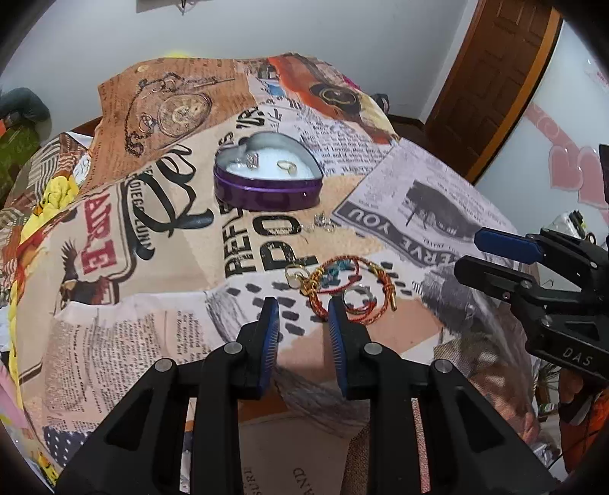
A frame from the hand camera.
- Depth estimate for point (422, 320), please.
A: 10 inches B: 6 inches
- B
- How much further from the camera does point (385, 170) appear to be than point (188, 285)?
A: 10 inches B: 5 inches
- B
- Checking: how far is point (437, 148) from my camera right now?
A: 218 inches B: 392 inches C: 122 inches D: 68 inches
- D
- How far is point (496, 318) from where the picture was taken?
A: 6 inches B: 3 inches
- A
